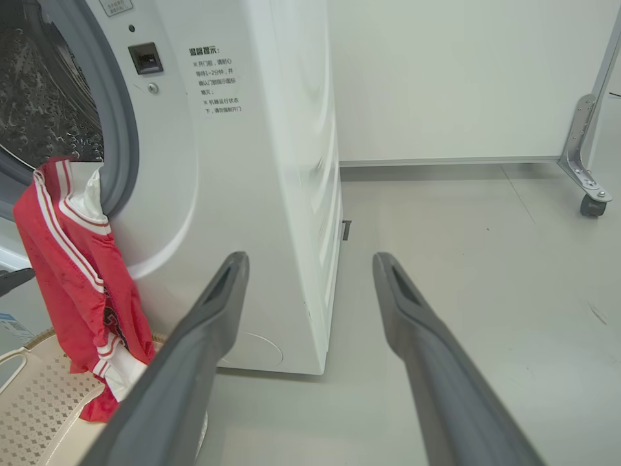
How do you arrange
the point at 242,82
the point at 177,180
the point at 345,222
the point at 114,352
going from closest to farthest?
the point at 242,82 → the point at 177,180 → the point at 114,352 → the point at 345,222

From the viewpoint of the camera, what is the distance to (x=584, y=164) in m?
0.720

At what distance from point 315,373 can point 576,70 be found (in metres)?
0.742

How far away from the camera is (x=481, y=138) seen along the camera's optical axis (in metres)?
0.728

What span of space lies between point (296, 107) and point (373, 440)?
360 millimetres

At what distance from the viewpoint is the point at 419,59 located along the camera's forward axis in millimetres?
659

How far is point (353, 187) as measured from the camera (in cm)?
83.3

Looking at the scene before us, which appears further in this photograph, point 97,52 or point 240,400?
point 240,400

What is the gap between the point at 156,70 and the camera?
8.25 inches

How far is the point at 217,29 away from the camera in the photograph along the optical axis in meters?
0.181

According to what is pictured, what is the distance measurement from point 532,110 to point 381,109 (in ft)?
1.007

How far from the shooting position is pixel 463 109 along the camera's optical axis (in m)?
0.700

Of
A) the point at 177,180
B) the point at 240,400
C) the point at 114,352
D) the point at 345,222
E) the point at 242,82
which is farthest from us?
the point at 345,222

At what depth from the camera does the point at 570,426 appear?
34.1 cm

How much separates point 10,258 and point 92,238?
15.1 cm

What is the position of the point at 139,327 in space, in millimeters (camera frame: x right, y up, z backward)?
(-186, -101, -327)

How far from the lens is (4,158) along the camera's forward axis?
13.46 inches

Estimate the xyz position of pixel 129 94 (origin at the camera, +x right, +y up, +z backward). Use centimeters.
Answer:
(-12.7, 9.6, -22.2)

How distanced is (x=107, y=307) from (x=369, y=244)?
18.29 inches

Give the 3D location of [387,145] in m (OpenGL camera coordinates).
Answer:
(0.175, 0.199, -0.762)

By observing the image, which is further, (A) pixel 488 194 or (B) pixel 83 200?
(A) pixel 488 194

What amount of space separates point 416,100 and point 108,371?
28.51 inches

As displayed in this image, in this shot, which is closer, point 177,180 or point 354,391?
point 177,180
